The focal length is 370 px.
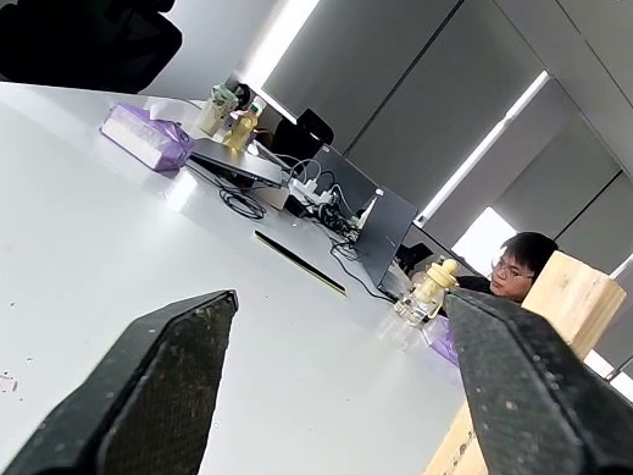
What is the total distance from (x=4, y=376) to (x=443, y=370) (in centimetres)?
73.0

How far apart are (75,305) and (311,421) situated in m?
0.207

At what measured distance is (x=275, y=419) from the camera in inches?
11.35

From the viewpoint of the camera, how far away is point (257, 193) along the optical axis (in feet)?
3.130

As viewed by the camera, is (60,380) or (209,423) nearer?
(209,423)

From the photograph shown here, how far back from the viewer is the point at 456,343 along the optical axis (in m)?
0.091

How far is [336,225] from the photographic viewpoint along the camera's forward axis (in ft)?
4.205

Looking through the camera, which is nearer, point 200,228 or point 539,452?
point 539,452

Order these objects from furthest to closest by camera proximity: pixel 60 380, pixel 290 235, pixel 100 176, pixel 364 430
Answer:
pixel 290 235 → pixel 100 176 → pixel 364 430 → pixel 60 380

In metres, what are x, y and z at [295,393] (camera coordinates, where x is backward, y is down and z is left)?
(-0.336, 0.147, 0.020)

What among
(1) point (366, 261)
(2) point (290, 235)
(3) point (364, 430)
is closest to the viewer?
(3) point (364, 430)

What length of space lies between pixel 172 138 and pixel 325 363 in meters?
0.434

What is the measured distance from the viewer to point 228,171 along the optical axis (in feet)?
2.931

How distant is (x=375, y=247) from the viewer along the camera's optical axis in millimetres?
1067

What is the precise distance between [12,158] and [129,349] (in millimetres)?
411

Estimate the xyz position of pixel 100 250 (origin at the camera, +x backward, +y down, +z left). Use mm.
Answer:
(-338, 13, 191)

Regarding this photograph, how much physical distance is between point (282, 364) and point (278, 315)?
9.6 cm

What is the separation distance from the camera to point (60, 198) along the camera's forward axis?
0.368 metres

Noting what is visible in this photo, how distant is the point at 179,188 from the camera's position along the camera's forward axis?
0.626 m

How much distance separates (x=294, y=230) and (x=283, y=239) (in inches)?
5.63

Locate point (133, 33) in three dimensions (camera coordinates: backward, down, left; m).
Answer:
(-1.511, -0.757, 0.684)

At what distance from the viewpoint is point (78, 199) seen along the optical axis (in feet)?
1.274

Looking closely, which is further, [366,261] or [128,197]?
[366,261]
